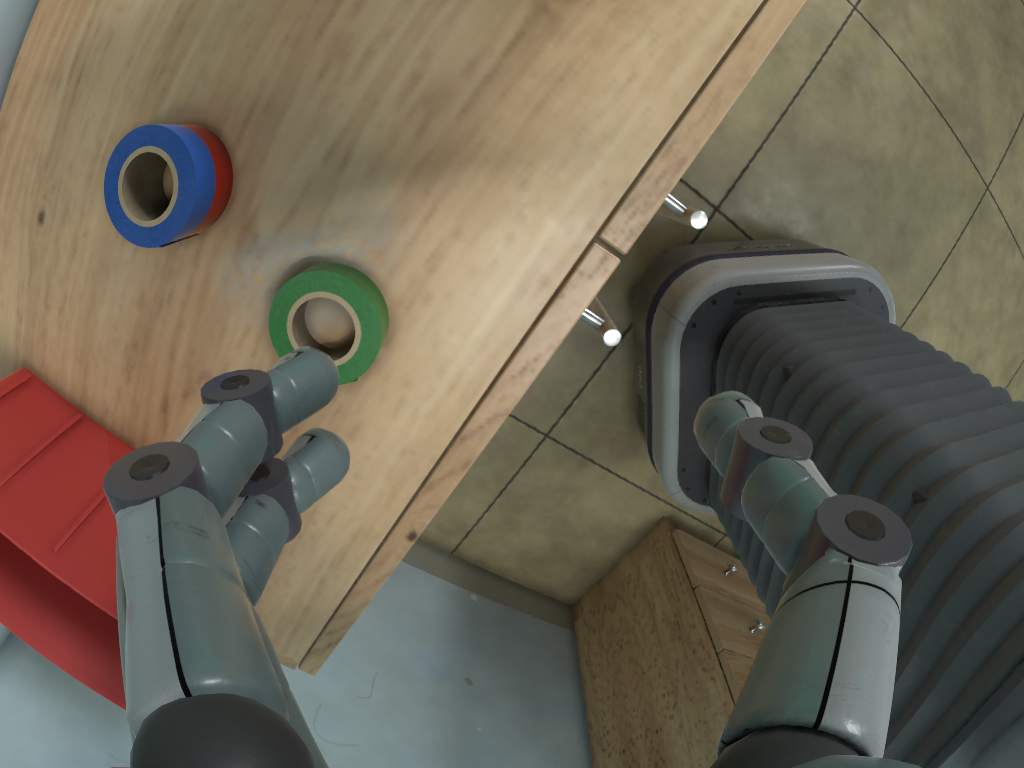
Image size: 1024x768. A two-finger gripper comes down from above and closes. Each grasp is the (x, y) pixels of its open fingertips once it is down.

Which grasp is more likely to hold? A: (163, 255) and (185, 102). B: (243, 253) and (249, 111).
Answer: A

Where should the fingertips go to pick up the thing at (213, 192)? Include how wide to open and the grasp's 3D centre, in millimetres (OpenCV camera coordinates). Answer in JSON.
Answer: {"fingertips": [[176, 105], [185, 257]], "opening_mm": 85, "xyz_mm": [-178, -108, 221]}

